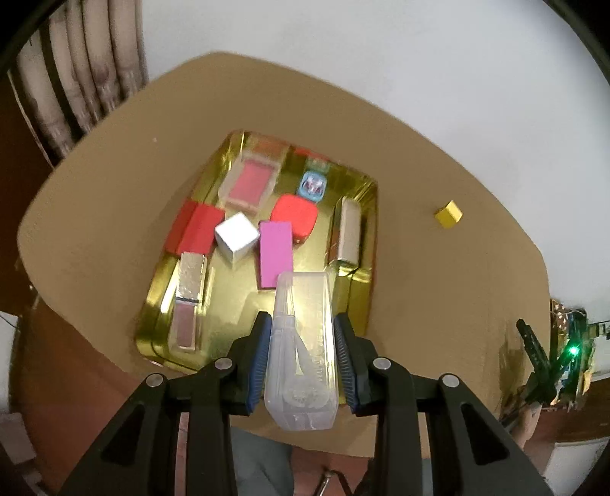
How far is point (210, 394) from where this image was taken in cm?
6.2

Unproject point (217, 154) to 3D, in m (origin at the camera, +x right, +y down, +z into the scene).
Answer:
(-0.088, -0.108, 0.214)

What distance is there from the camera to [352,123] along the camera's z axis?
1.157 feet

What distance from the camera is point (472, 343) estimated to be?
25.9 cm

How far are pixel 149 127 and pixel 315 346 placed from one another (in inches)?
13.98

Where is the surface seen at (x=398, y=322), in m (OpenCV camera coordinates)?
(0.107, 0.070, 0.239)

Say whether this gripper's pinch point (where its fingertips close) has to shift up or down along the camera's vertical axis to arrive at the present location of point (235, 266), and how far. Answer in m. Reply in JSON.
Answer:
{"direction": "up", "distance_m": 0.028}

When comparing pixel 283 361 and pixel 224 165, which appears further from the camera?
pixel 224 165

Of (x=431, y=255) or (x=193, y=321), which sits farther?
(x=431, y=255)

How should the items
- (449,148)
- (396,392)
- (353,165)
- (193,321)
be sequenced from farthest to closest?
(449,148)
(353,165)
(193,321)
(396,392)

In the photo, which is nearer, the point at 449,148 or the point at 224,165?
the point at 224,165

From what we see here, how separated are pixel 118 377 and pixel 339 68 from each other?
1.039 metres

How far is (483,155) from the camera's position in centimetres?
38.4

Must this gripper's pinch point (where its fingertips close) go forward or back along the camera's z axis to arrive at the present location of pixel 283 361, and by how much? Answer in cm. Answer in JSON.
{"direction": "back", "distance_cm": 3.9}

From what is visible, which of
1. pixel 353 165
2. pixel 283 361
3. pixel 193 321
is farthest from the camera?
pixel 353 165

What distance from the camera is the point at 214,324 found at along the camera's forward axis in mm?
191

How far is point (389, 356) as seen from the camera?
222 millimetres

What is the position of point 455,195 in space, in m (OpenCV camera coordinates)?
(0.289, -0.120, 0.366)

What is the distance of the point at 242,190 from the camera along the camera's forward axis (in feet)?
0.721

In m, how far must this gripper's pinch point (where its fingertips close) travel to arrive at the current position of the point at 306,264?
0.107

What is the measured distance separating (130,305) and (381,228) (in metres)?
0.290

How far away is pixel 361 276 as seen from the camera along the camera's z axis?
0.737 feet

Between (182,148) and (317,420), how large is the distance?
308mm

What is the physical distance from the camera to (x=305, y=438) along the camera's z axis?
174 millimetres

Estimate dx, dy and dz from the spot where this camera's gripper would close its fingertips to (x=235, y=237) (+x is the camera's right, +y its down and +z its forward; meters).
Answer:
(-0.056, -0.053, 0.060)

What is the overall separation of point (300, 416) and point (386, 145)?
1.332 ft

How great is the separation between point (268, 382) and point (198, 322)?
0.131 metres
